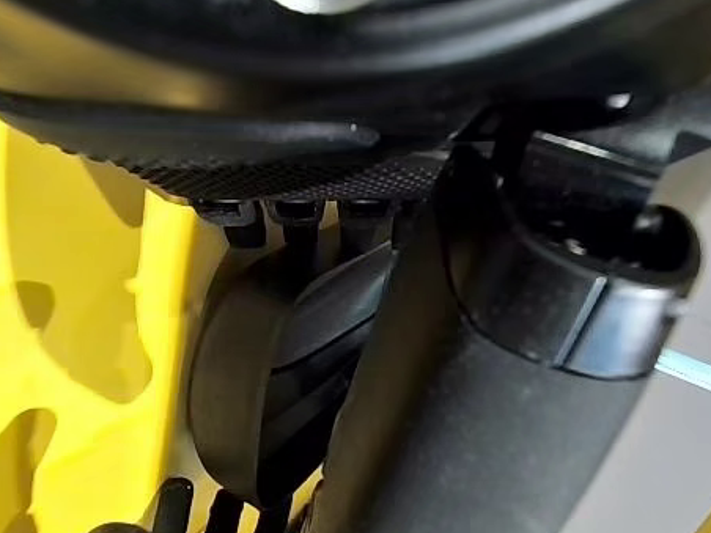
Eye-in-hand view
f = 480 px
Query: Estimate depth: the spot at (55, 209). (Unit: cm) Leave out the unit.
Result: 11.6
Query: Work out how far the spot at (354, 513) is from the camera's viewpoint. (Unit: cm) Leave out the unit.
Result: 7.0
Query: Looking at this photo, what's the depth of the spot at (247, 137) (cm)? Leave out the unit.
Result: 6.2
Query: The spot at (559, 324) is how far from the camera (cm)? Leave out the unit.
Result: 5.3
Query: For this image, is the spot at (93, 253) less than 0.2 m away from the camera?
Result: Yes
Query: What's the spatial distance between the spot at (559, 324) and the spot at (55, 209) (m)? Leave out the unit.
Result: 0.117
